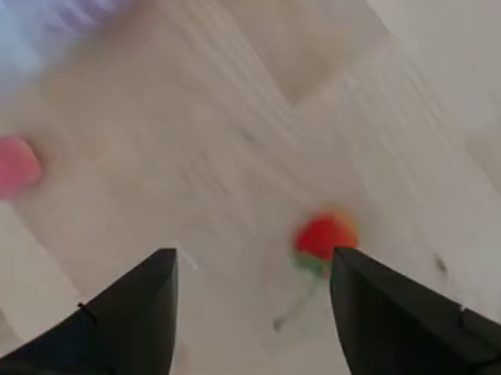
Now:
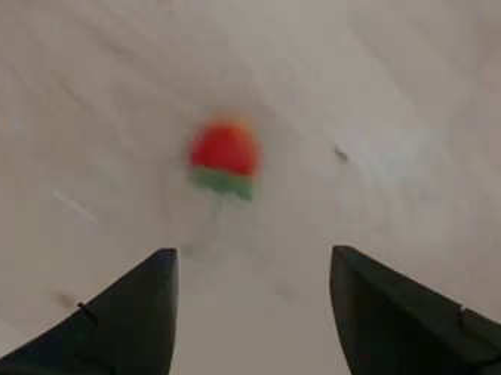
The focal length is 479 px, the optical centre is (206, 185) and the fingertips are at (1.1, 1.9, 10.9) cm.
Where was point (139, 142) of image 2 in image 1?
[254, 220]
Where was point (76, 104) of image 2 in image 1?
[208, 178]
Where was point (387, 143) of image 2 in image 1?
[494, 264]
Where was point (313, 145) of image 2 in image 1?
[415, 251]
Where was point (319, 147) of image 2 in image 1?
[421, 254]
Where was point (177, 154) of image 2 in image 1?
[284, 236]
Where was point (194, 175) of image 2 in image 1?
[296, 257]
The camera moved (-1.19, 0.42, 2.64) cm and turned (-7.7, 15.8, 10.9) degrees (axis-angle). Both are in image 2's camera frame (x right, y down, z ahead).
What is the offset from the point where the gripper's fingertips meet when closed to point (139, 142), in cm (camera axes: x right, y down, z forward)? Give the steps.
In image 1: (254, 220)
Lens distortion: small
Corrected for the turn = (254, 220) rotated by (7.7, -15.8, -10.9) degrees = (121, 158)
Disparity in x = 121 − 139 = -18 px
Pixels from centre = 121 − 206 = -85 px
Depth = (focal length × move right − pixels from centre × move ahead) / disparity = (479 × (-1.19) − (-85) × 2.64) / (-18) = (-570.01 − (-224.4)) / (-18) = -345.61 / (-18) = 19.2 cm
Right of the camera = (x − centre x) × depth / focal length = (139 − 206) × 19.2 / 479 = -2.7 cm
Down from the camera = (y − centre y) × depth / focal length = (142 − 185) × 19.2 / 479 = -1.7 cm
From the fingertips = (right, down, depth) − fingertips = (-2.7, -1.7, 19.2) − (1.1, 1.9, 10.9) = (-3.8, -3.6, 8.3) cm
Would the fingertips close on that exact spot? no
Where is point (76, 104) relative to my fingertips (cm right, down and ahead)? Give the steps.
In image 1: (208, 178)
Lens distortion: small
Corrected for the turn = (208, 178) rotated by (7.7, -15.8, -10.9) degrees = (65, 124)
Disparity in y = 124 − 104 = 20 px
Pixels from centre = 124 − 185 = -61 px
Depth = (focal length × move down − pixels from centre × move ahead) / disparity = (479 × 0.42 − (-61) × 2.64) / 20 = (201.18 − (-161.04)) / 20 = 362.22 / 20 = 18.1 cm
Right of the camera = (x − centre x) × depth / focal length = (76 − 206) × 18.1 / 479 = -4.9 cm
Down from the camera = (y − centre y) × depth / focal length = (104 − 185) × 18.1 / 479 = -3.1 cm
From the fingertips = (right, down, depth) − fingertips = (-4.9, -3.1, 18.1) − (1.1, 1.9, 10.9) = (-6.0, -5.0, 7.2) cm
Would the fingertips close on that exact spot? no
